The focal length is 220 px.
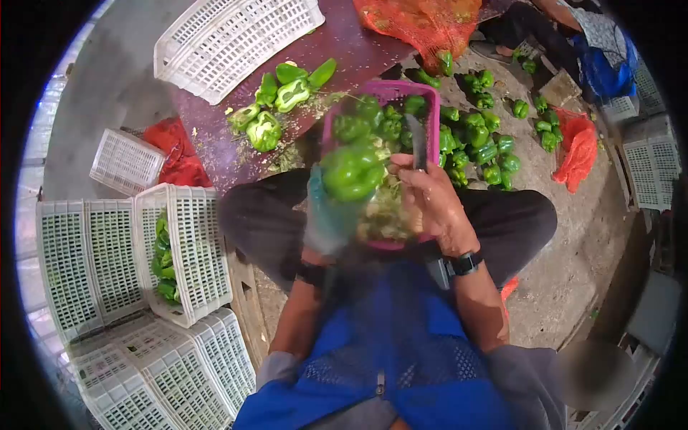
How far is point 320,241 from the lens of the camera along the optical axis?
0.387 metres

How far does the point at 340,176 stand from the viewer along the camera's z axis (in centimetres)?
32.7

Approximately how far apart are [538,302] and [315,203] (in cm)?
122.7

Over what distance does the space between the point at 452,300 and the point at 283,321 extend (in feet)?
1.004

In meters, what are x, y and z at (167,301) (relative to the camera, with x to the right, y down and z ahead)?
(-0.799, 0.313, 0.672)

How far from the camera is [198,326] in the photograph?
64.1 cm

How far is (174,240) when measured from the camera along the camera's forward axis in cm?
55.2

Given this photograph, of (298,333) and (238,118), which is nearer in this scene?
(298,333)

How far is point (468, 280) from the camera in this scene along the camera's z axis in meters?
0.331

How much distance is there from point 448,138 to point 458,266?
1.838ft

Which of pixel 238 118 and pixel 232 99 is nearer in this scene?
pixel 238 118

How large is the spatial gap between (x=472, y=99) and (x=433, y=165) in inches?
30.44

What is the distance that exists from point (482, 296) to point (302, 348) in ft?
1.100

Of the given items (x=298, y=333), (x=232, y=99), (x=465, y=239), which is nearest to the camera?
(x=465, y=239)

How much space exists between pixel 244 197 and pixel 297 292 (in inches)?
9.67

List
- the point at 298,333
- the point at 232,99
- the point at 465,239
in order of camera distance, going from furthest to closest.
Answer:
the point at 232,99 → the point at 298,333 → the point at 465,239

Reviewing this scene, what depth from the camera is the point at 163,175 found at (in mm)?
846

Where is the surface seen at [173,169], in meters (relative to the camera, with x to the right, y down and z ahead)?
(-0.968, -0.325, 0.877)

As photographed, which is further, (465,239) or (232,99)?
(232,99)

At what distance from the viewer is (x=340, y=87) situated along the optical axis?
0.520 m

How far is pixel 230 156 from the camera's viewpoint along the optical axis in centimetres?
58.0

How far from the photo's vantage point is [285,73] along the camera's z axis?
1.584ft

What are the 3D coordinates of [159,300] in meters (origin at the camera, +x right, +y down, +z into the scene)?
(-0.845, 0.311, 0.656)
